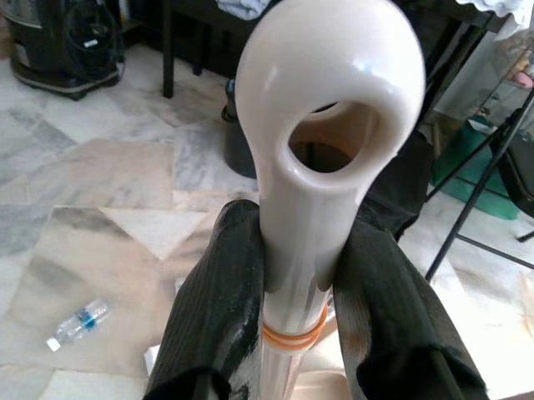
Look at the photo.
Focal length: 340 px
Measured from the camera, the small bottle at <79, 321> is 71.0 cm away.
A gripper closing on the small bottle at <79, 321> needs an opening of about 4.4 cm.
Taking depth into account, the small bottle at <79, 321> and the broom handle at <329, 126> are 81.0 cm apart.
